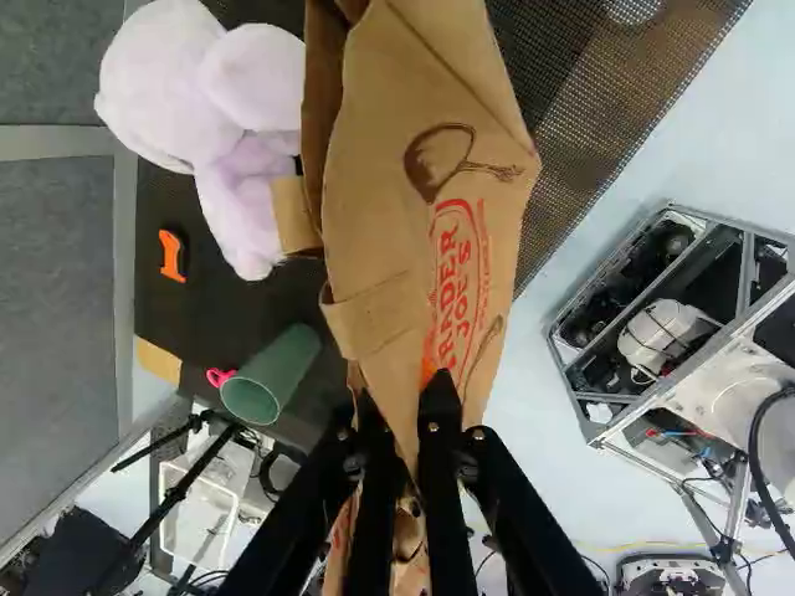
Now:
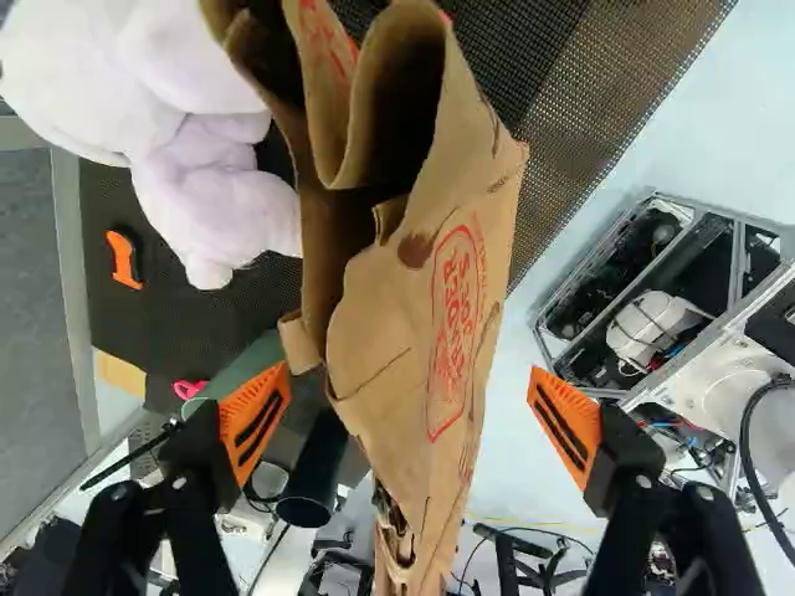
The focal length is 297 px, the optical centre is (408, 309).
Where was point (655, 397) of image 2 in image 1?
[665, 403]
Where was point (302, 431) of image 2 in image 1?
[319, 422]
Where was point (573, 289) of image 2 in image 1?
[586, 298]
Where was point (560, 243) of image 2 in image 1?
[574, 253]
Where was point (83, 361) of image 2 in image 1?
[124, 348]
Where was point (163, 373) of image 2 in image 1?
[198, 361]
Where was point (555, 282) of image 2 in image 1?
[568, 292]
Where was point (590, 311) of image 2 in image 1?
[604, 319]
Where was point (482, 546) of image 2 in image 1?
[491, 560]
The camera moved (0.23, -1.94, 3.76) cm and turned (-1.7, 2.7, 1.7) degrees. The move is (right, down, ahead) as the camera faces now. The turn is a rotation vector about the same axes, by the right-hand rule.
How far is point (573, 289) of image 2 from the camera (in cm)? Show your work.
Same point in image 1: (586, 298)
Lens distortion: small
With the camera's turn undone = (586, 298) rotated by (1.7, -2.7, -1.7) degrees = (567, 285)
Parallax in x = 567 - 573 = -6 px, too small to triangulate
Estimated depth: about 100.7 cm
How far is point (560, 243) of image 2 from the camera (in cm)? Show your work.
Same point in image 1: (574, 253)
Lens distortion: small
With the camera's turn undone = (574, 253) rotated by (1.7, -2.7, -1.7) degrees = (555, 241)
Parallax in x = 555 - 560 = -5 px, too small to triangulate
Estimated depth: about 101.9 cm
